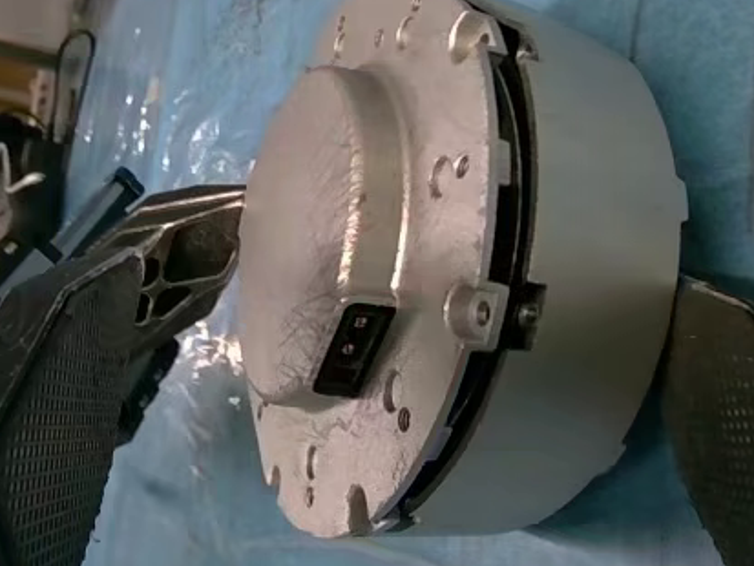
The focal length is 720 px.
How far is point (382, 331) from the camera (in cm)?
9.2
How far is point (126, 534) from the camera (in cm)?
33.1
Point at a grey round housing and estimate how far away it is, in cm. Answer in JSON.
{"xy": [464, 212], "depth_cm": 8.1}
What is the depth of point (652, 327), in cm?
8.6
